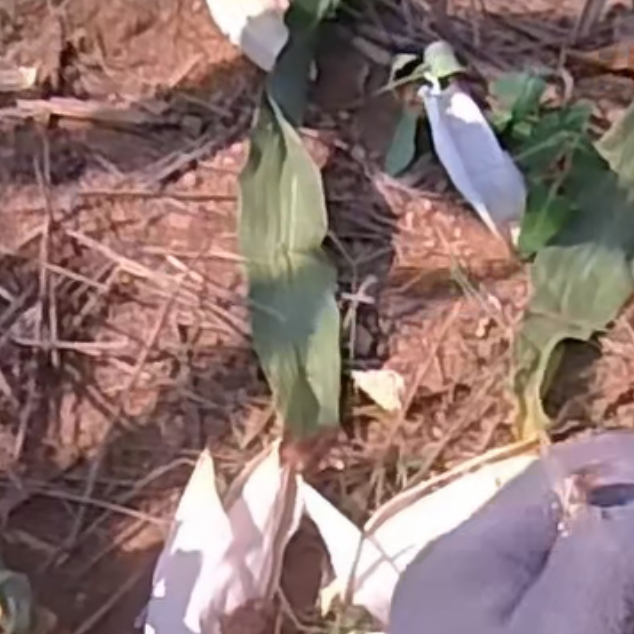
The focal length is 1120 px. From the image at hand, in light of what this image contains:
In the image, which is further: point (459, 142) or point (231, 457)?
point (459, 142)

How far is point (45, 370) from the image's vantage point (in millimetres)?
837

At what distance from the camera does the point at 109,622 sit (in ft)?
2.528

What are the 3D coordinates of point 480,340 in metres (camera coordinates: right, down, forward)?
(0.129, 0.018, 0.884)

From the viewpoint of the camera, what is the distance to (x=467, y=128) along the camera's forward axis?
39.21 inches

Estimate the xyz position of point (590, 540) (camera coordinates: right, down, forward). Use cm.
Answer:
(7.2, 5.9, 29.4)

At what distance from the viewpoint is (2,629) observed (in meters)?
0.598

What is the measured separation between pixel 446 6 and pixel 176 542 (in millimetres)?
622

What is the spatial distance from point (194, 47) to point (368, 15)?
16.8 cm

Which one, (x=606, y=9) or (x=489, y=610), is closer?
(x=489, y=610)

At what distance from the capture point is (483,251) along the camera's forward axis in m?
0.972

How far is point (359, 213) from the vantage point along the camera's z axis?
979mm

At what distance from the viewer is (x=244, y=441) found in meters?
0.819

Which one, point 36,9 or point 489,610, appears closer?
point 489,610

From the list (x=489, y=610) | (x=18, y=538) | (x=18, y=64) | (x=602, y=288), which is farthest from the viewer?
(x=18, y=64)

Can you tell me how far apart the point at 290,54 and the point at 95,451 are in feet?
1.262

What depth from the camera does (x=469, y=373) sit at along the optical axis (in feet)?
2.838

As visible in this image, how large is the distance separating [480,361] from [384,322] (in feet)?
0.277

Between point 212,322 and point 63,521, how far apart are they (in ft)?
0.643

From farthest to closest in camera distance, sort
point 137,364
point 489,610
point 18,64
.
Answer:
point 18,64
point 137,364
point 489,610

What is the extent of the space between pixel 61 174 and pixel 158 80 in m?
0.141

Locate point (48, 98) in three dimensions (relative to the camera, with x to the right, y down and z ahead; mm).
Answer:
(-247, -201, 1036)

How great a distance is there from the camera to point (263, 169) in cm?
94.0
